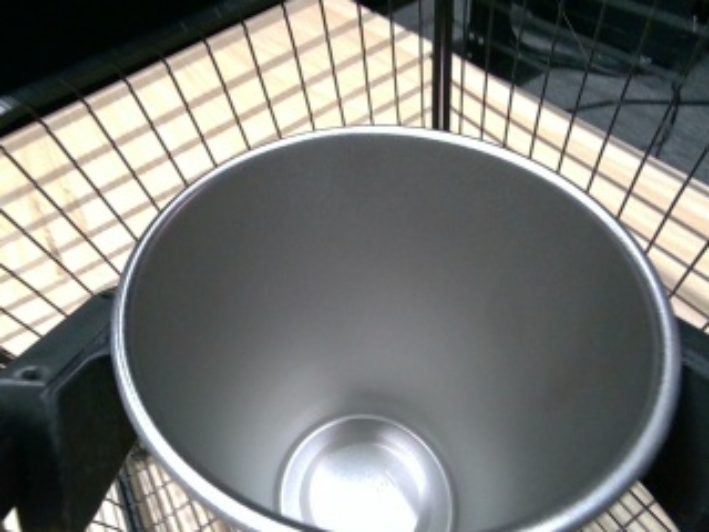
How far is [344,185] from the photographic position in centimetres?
8.8

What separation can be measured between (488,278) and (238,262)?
1.86 inches

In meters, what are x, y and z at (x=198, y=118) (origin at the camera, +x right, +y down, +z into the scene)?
(-0.128, -0.121, 0.384)

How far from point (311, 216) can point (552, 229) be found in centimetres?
4.1

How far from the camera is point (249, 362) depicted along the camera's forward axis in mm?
97

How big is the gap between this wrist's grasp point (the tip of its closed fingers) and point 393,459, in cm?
4.4

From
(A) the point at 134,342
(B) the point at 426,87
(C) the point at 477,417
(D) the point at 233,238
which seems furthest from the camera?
(B) the point at 426,87

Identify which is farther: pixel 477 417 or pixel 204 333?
pixel 477 417

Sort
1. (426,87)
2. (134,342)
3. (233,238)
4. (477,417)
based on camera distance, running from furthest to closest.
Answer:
(426,87) → (477,417) → (233,238) → (134,342)

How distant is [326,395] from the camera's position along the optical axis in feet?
0.396

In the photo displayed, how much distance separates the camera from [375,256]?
0.099m

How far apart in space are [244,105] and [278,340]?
0.328 meters

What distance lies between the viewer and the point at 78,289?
29.1cm

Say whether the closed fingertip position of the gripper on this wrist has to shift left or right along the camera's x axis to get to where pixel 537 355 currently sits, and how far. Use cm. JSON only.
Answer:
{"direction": "right", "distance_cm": 3.4}

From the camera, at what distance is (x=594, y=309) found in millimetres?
77

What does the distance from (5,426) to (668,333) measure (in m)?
0.083

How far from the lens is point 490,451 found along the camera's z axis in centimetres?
10.1

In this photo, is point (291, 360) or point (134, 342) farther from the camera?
point (291, 360)

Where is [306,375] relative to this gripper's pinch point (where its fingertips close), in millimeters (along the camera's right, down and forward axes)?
(-11, 19, 0)

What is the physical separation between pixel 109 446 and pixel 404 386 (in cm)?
6.9

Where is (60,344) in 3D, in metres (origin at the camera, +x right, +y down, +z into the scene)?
(-0.040, 0.011, 0.062)

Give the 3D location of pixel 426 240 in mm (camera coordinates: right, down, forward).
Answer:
(14, -5, 96)

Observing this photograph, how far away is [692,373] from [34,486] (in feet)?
0.286

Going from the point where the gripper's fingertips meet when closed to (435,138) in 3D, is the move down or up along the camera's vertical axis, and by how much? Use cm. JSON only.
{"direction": "up", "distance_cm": 2.8}

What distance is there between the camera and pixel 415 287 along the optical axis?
4.02 inches

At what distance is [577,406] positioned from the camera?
0.258 ft

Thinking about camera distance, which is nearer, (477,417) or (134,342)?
(134,342)
